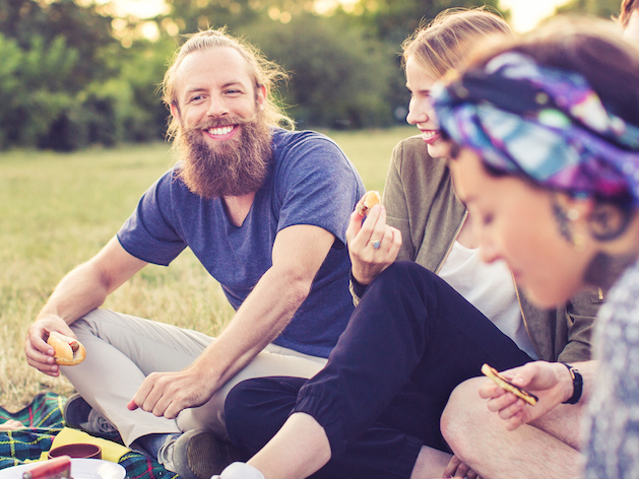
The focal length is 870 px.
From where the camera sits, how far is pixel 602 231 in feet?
4.78

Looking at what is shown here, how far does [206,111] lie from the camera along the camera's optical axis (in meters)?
3.90

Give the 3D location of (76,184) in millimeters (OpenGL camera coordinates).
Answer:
(-5322, 1210, -18714)

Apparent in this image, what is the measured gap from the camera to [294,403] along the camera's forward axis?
124 inches

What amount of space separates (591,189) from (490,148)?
169mm

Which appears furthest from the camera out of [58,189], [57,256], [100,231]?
[58,189]

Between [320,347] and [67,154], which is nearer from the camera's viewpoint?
[320,347]

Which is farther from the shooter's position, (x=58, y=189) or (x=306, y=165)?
(x=58, y=189)

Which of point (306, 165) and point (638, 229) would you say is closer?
point (638, 229)

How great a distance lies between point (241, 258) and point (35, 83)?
3129cm

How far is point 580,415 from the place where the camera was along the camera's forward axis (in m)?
2.99

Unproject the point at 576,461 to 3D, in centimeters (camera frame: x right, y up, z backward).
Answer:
(84, -72, -297)

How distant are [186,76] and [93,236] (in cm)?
686

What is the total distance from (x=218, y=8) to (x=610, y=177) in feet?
220

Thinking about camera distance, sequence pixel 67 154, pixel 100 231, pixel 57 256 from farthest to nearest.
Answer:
1. pixel 67 154
2. pixel 100 231
3. pixel 57 256

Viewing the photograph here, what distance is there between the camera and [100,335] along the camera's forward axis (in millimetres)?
4013

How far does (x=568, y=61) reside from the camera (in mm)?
1441

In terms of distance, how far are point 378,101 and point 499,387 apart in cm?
5939

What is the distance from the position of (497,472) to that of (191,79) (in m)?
2.13

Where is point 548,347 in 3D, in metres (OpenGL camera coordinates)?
(0.84, -0.40, -3.32)

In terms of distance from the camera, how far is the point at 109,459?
3580 millimetres

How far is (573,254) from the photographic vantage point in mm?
1484

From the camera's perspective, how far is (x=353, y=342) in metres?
2.84
